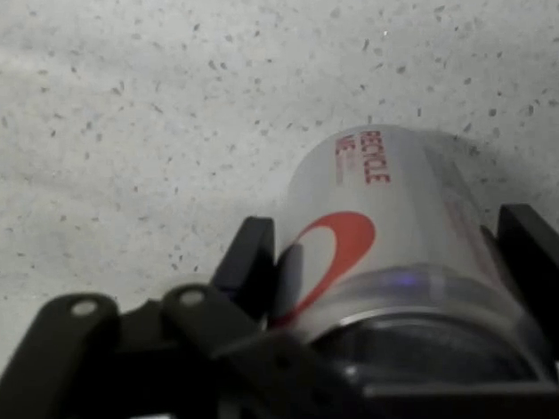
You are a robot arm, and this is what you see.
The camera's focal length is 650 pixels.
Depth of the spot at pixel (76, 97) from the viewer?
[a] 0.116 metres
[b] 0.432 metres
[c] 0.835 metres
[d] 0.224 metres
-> [d]
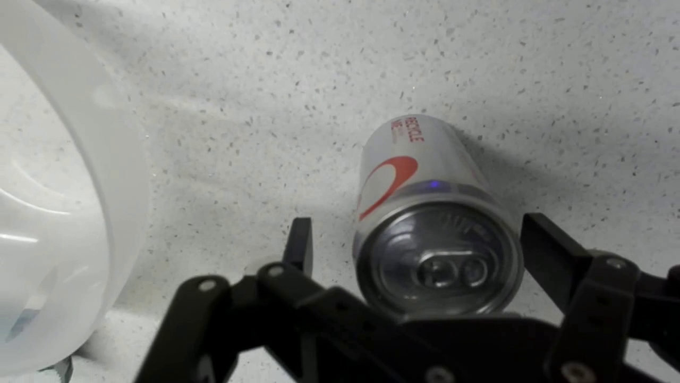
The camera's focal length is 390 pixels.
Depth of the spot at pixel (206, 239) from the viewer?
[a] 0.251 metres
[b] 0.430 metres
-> [a]
